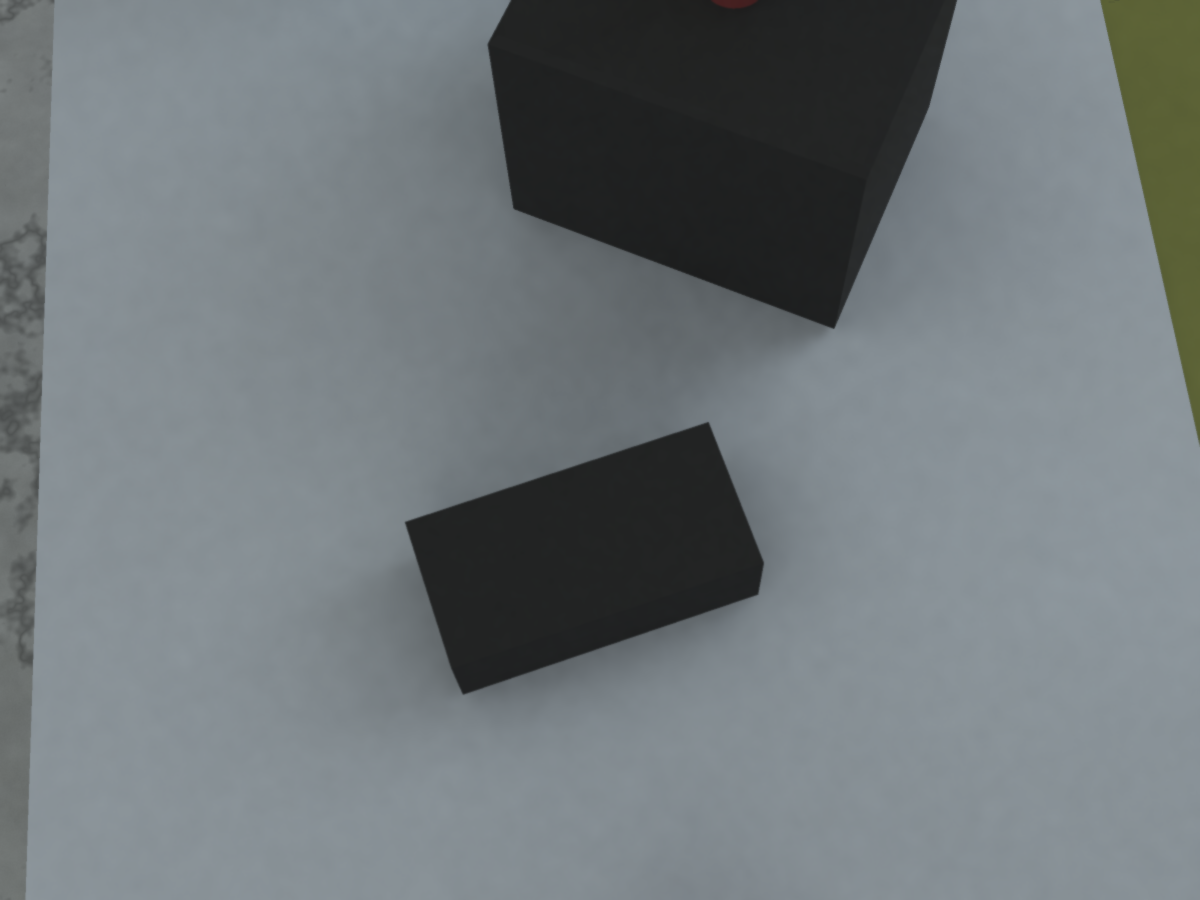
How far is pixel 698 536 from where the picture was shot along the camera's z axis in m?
0.421

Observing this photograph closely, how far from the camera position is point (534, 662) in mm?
431

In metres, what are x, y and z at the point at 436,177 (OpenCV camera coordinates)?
(-0.045, -0.075, 0.489)

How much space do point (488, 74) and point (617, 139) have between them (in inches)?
3.55

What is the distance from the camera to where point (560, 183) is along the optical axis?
0.457m

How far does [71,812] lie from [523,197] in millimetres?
194

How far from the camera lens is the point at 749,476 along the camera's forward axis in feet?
1.491

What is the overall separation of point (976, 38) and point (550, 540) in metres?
0.197

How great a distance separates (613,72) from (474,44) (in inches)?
4.42

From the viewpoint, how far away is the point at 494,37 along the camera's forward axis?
16.08 inches

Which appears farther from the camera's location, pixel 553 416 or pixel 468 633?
pixel 553 416

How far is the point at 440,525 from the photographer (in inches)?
16.70

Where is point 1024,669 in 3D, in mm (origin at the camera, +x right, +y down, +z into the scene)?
(104, 54, 434)

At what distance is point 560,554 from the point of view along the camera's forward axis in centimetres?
42.1

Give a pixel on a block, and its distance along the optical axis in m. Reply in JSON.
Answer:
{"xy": [586, 557], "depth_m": 0.420}

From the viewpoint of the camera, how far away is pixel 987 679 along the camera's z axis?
1.422 ft

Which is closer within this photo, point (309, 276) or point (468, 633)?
point (468, 633)
